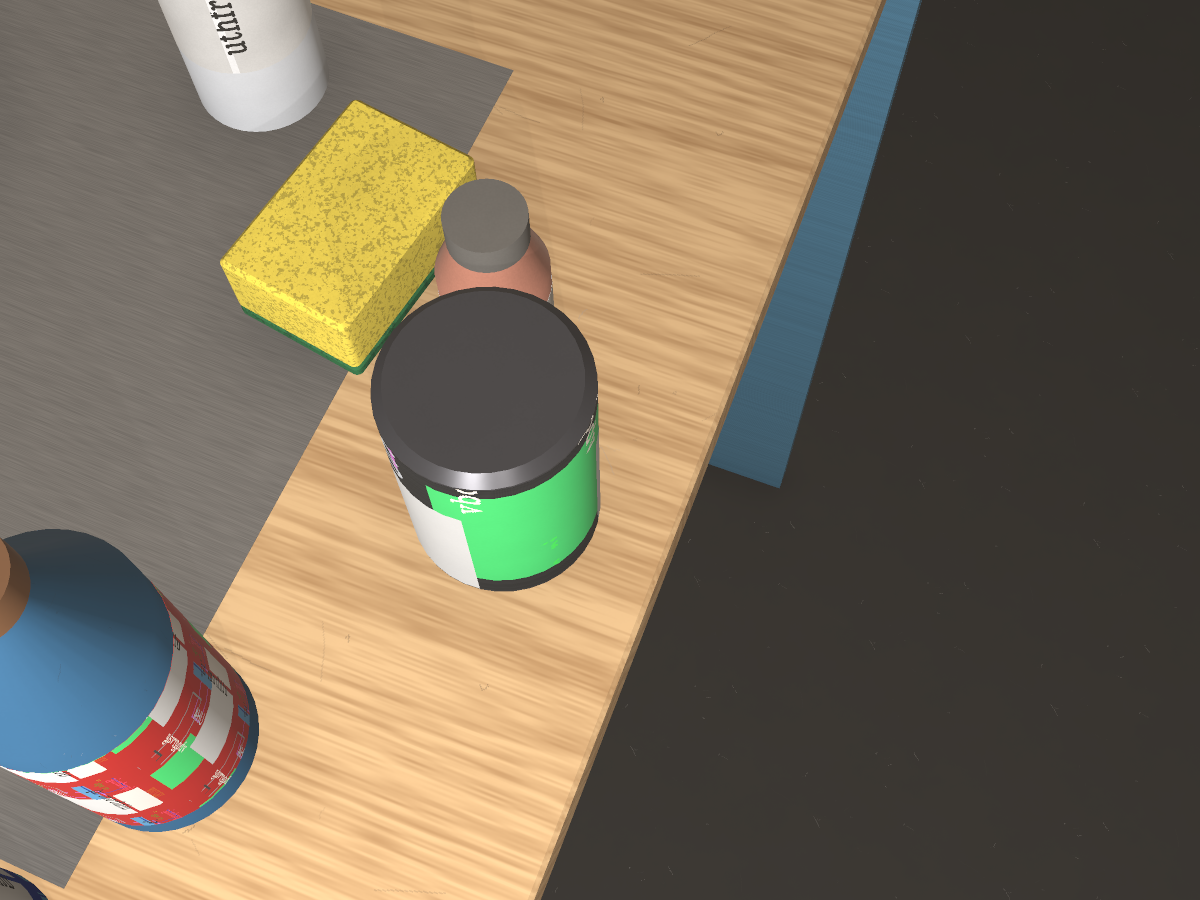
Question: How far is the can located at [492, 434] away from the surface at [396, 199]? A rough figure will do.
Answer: 0.16 metres or so.

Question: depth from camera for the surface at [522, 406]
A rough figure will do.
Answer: Its depth is about 0.44 metres.

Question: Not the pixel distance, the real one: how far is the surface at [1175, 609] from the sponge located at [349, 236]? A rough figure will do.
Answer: Around 1.15 metres, point to point.

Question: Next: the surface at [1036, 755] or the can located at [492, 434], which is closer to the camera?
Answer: The nearer one is the can located at [492, 434].

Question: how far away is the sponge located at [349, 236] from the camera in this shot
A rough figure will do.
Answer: Estimated at 0.55 metres.

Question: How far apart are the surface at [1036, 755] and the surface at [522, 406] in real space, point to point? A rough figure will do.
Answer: About 1.08 metres, straight-line.

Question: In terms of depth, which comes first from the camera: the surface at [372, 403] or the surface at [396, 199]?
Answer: It looks like the surface at [372, 403] is nearer.

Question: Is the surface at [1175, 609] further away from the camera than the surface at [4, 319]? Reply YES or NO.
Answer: YES

